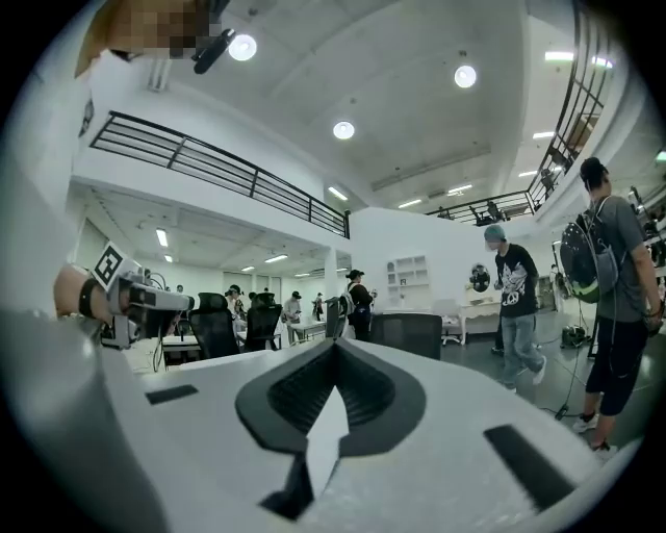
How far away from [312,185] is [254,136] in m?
2.097

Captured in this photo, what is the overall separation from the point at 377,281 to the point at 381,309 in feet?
2.329

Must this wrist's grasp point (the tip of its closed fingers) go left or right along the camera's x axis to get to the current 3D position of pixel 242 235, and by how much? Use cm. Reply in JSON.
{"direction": "left", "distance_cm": 211.1}

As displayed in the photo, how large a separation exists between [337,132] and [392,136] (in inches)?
82.66

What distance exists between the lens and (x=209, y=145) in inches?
81.18

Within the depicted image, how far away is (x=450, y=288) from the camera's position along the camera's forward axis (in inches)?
111.52

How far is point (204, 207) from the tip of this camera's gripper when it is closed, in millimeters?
2820

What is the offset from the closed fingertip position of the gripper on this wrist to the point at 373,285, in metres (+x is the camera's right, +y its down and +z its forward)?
(1.005, 0.567, 3.820)

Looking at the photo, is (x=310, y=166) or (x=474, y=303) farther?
(x=310, y=166)

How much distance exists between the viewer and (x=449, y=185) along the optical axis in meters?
5.579

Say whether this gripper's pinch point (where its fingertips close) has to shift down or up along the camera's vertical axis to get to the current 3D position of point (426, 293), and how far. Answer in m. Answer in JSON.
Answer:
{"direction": "down", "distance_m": 0.638}

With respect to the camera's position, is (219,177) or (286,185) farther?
(286,185)

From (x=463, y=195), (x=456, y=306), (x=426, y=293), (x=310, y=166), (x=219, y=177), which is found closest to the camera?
(x=219, y=177)

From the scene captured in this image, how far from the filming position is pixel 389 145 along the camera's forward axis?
172.91 inches

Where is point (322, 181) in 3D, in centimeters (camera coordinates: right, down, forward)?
(-40.1, -264.8, 483.7)

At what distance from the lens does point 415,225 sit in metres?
3.547

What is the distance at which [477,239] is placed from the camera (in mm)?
2678

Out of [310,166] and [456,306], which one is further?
[310,166]

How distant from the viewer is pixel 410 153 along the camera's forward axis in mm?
4603

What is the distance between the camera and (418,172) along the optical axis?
5.244m

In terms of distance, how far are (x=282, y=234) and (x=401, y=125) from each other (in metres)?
4.730

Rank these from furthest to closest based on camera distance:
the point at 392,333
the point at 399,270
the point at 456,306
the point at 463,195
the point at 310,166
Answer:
1. the point at 463,195
2. the point at 310,166
3. the point at 399,270
4. the point at 456,306
5. the point at 392,333

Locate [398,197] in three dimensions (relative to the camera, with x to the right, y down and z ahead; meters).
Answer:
(3.080, -3.112, 6.942)

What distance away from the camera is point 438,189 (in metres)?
5.963

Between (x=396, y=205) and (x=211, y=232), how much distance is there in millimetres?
7564

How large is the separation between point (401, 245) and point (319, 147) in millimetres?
3959

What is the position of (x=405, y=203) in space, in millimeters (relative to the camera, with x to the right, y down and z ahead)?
(3449, -2824, 6962)
